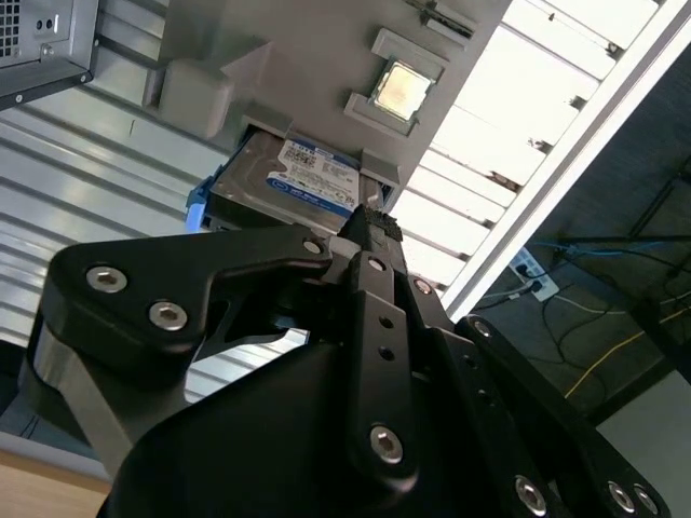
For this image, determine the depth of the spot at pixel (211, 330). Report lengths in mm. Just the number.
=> 97
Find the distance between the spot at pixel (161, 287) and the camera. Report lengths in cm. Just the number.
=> 7.9
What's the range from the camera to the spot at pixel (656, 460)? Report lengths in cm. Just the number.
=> 146.7
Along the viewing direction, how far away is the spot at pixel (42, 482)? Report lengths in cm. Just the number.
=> 82.4
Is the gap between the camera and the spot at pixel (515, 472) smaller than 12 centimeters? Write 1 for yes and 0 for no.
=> 1
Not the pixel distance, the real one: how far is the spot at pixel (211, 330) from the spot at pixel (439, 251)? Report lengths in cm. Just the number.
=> 33.4
